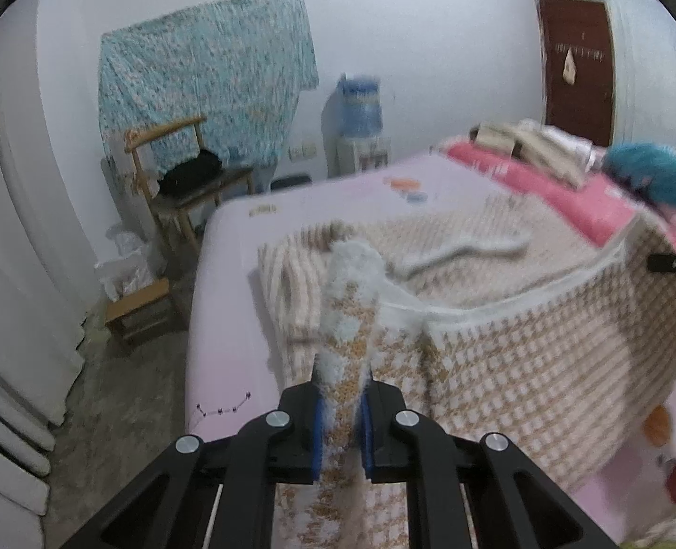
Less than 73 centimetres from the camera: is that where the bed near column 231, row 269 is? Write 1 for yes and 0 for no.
1
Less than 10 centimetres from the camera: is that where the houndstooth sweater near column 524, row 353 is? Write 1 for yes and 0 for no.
0
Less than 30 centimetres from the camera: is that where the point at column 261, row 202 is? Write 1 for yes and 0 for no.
0
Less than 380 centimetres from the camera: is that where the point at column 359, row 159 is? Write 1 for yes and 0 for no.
1
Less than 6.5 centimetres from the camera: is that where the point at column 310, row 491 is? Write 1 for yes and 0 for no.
0
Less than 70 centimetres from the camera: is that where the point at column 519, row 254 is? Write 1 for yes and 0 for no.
1
